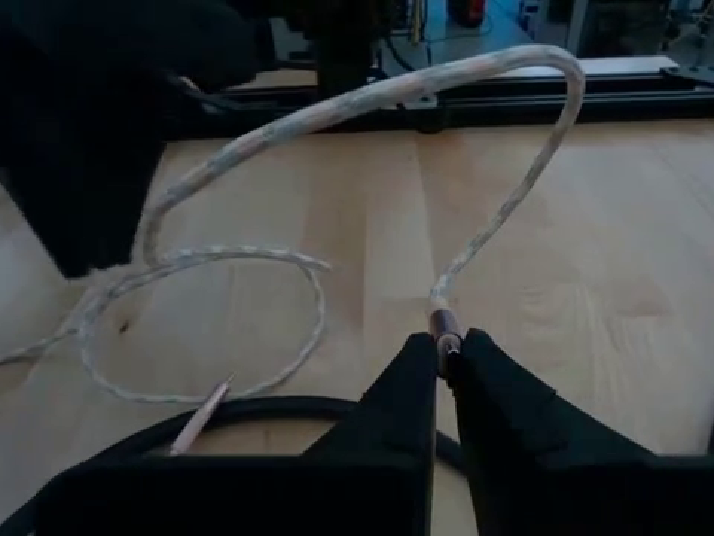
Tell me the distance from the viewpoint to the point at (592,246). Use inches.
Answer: Approximately 11.5 inches.
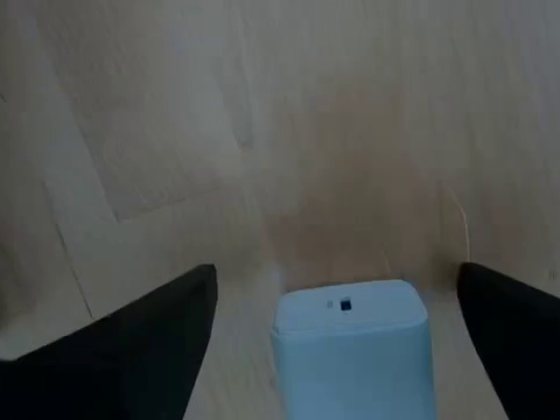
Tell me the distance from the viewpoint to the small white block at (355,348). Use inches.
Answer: Approximately 3.3 inches.
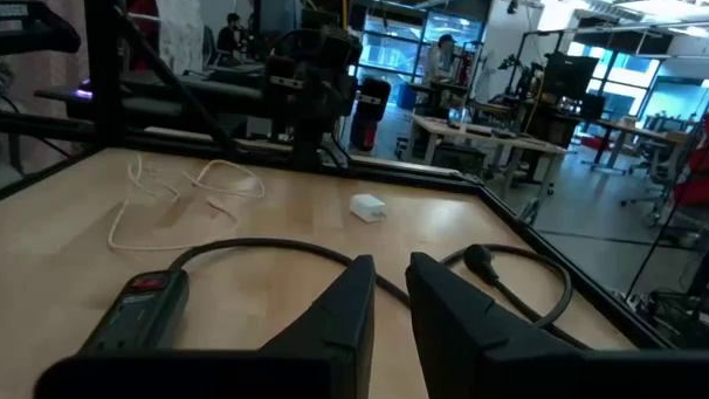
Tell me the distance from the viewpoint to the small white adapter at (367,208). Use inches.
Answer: Approximately 23.3 inches.
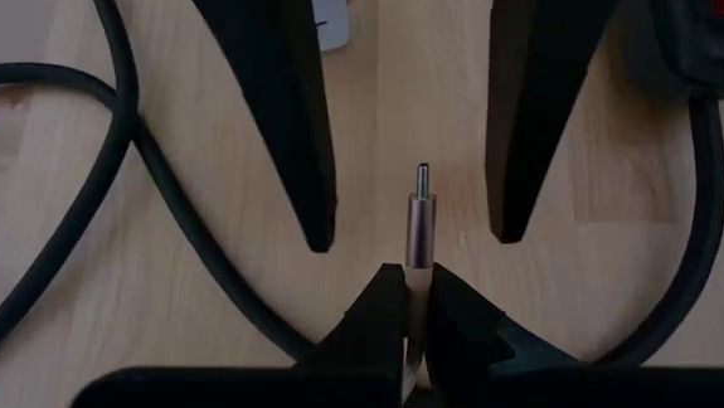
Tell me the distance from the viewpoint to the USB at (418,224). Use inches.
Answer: Approximately 3.7 inches.
